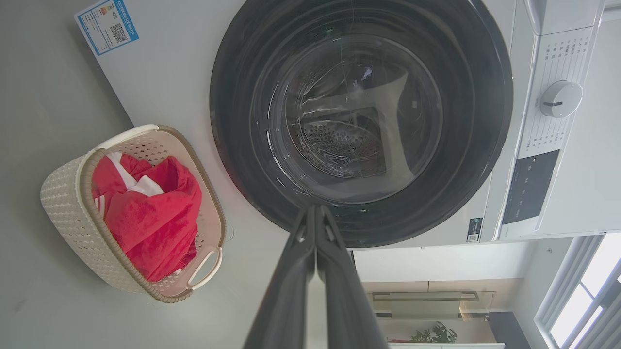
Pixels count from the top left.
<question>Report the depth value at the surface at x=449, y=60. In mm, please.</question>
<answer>about 355 millimeters</answer>
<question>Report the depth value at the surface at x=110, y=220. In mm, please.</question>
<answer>about 346 millimeters</answer>
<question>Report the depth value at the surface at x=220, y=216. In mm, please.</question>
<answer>about 547 millimeters</answer>
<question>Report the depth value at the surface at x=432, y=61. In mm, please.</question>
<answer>about 374 millimeters</answer>
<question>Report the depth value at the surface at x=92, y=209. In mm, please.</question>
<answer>about 293 millimeters</answer>
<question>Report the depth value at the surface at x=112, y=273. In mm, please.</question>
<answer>about 362 millimeters</answer>
